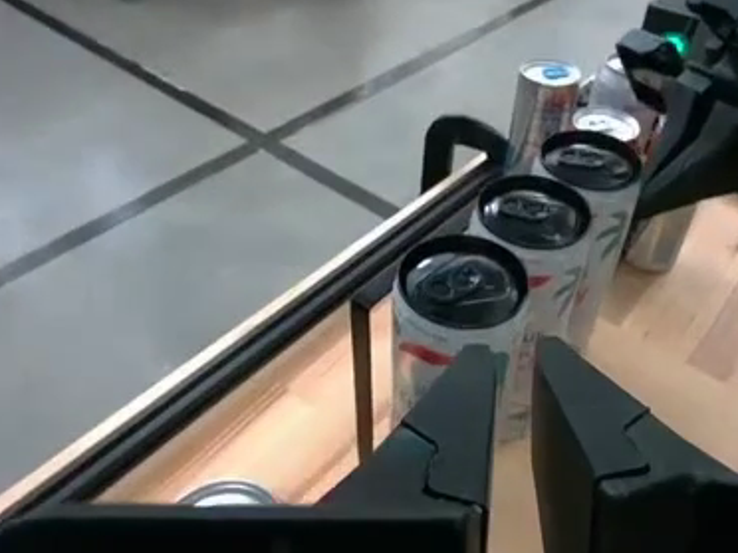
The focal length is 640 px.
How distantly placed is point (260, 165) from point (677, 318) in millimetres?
1831

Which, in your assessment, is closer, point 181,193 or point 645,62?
point 645,62

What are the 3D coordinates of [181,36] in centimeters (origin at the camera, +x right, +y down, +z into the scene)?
(-82.5, -106.5, 291.3)

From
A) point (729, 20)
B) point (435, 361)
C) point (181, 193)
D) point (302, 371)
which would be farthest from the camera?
point (181, 193)

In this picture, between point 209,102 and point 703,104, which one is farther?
point 209,102

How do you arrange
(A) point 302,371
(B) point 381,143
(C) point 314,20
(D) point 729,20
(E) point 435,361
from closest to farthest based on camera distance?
(E) point 435,361 → (D) point 729,20 → (A) point 302,371 → (B) point 381,143 → (C) point 314,20

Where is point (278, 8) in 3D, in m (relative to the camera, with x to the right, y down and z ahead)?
(-0.438, -1.316, 3.178)

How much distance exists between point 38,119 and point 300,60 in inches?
40.54

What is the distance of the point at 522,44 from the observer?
294.4 cm

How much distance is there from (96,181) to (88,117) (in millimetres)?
419

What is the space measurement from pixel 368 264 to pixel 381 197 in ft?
5.036

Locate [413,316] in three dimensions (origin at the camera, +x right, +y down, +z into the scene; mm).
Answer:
(18, 15, 248)

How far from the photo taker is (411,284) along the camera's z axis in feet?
0.854

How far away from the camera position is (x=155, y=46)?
283.6cm

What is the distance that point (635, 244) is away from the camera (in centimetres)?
54.9

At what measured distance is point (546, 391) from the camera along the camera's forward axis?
8.3cm

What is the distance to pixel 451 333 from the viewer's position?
24.1 centimetres

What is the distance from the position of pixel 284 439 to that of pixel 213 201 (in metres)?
1.683

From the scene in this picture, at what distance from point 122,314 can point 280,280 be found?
0.399 metres

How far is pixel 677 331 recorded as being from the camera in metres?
0.502

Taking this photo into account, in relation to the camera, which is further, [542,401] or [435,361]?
[435,361]

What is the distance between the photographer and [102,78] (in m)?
2.606

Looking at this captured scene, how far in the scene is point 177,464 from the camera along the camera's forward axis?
0.424 m
